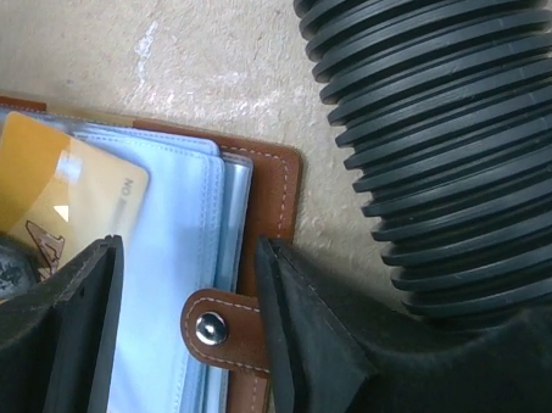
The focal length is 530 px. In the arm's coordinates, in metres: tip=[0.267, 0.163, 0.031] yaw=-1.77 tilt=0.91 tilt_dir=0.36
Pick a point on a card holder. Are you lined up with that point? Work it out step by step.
Card holder: pixel (239, 353)
Spot straight below the gripper: (208, 222)
Gap right in the picture ≈ 0.011 m
Gap up in the picture ≈ -0.036 m
Picture right, in the arm's axes = (cos(yaw), sin(yaw)) = (cos(-1.77), sin(-1.77)) = (-0.198, -0.980)
Picture up, in the arm's axes = (-sin(yaw), cos(yaw)) = (0.980, -0.198)
Move = gap right * picture right + gap up * picture up = 0.011 * (-0.198, -0.980) + (-0.036) * (0.980, -0.198) = (-0.037, -0.004) m
Goal = tip + move = (0.267, 0.163) + (-0.037, -0.004) = (0.230, 0.159) m
Distance to move = sqrt((-0.037)^2 + (-0.004)^2) = 0.037 m
Lined up (within 0.02 m)? 0.037 >= 0.02, so no
